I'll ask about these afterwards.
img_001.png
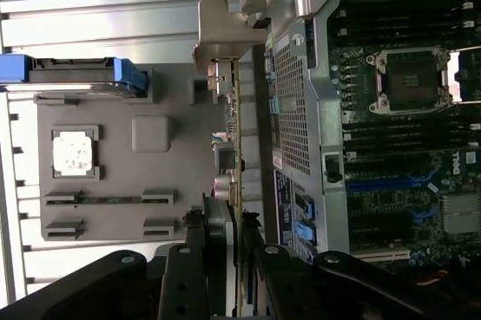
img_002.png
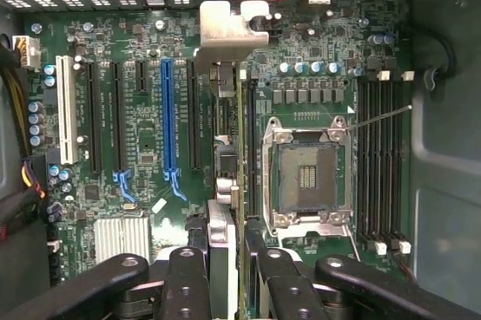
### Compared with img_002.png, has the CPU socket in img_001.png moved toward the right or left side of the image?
Right

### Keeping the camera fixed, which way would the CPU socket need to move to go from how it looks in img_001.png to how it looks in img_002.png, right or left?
Left

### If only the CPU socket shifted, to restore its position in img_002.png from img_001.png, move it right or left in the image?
Left

